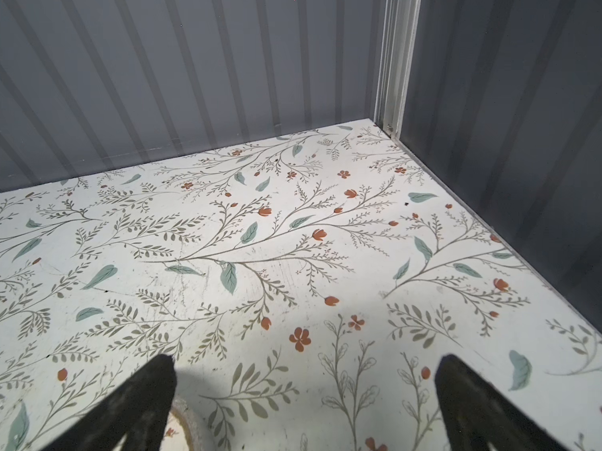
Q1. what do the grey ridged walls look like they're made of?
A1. corrugated metal or plastic panels

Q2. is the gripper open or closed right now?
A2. it's open

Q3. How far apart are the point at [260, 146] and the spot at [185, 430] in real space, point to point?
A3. 35.3 cm.

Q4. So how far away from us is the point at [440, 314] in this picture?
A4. 21.5 cm.

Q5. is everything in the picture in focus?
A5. no, the dark gripper fingers up close are blurry while the patterned surface behind them is fairly sharp.

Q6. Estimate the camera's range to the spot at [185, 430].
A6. 15.6 cm.

